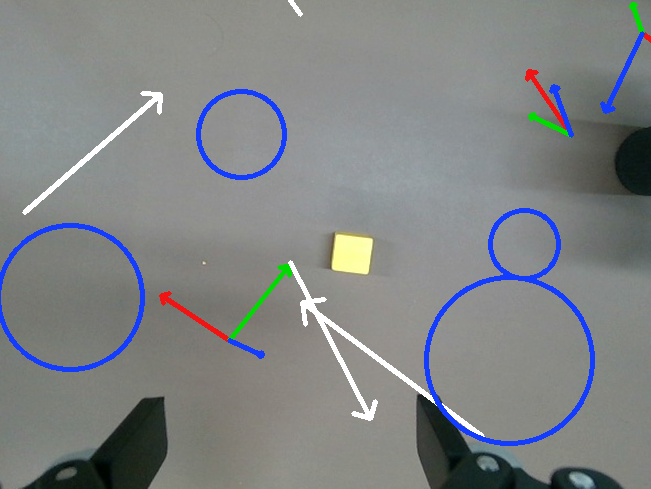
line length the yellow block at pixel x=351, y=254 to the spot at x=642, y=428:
0.526 metres
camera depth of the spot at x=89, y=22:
0.583 metres
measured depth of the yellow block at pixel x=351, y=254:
0.571 metres
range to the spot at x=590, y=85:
0.596 metres
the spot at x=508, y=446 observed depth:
0.649 metres
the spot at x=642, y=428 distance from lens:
0.646 metres
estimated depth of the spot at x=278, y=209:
0.612 metres
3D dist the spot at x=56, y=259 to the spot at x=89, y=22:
0.338 metres
